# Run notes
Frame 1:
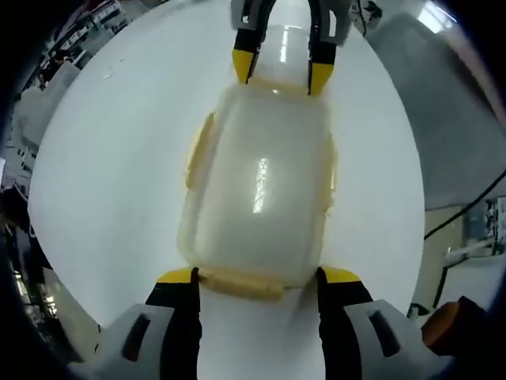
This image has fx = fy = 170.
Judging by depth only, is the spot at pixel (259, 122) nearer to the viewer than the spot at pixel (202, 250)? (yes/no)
No.
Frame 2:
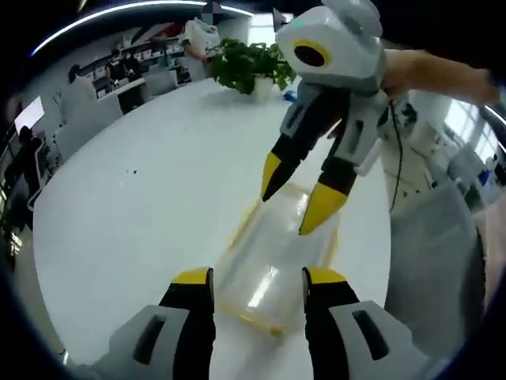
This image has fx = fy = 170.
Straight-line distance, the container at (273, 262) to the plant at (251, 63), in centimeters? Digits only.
62.7
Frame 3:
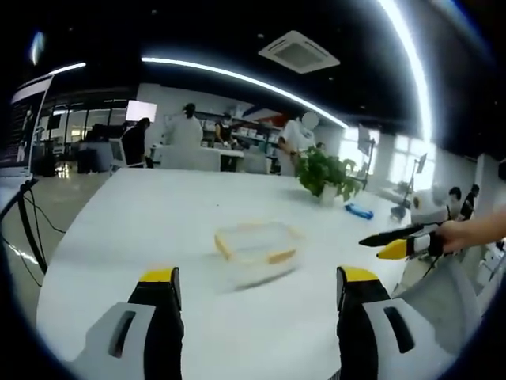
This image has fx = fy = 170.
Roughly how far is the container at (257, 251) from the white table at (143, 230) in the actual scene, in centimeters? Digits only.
29.8
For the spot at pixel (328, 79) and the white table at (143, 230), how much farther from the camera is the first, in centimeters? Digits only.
265.8
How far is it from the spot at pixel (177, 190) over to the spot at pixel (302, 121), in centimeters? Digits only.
161.3
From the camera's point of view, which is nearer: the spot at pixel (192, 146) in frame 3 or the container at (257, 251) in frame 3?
container at (257, 251) in frame 3
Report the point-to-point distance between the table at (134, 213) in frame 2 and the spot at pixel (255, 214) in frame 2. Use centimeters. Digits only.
24.0
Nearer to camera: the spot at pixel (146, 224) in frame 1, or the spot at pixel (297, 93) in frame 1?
spot at pixel (146, 224) in frame 1
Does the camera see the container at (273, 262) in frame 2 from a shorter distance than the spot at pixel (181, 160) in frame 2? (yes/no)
Yes.
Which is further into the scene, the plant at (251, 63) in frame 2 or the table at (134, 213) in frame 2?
plant
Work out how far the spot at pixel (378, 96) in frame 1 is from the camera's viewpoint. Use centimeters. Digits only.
16.6
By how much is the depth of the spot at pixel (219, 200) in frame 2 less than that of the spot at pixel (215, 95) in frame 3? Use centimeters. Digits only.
416.0
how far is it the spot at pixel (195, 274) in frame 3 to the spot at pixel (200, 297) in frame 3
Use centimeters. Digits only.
5.6
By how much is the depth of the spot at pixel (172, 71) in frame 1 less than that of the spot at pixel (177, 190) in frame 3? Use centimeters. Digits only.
50.0
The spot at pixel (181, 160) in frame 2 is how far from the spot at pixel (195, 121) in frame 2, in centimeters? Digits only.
22.4
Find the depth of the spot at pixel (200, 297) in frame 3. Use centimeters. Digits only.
22.2
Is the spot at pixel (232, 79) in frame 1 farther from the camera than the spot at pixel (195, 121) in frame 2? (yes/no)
No.
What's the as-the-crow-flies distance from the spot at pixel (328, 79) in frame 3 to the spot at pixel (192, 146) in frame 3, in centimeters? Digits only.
329.7
